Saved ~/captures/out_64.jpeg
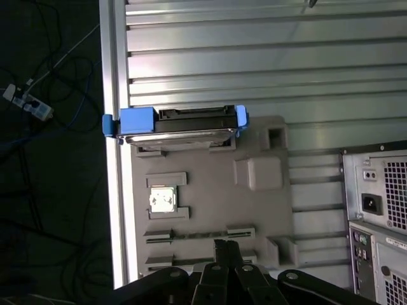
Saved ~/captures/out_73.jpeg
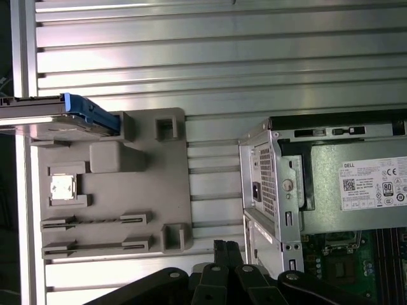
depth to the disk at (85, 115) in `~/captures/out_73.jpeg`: 23.3 centimetres
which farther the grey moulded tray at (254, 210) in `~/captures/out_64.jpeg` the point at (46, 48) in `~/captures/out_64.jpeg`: the point at (46, 48) in `~/captures/out_64.jpeg`
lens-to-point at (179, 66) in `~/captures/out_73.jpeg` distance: 37.9 centimetres
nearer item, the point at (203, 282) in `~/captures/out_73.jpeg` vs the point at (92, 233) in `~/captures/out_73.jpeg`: the point at (203, 282) in `~/captures/out_73.jpeg`
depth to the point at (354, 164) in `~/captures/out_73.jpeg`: 21.7 centimetres
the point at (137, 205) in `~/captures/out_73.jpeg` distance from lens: 36.4 centimetres
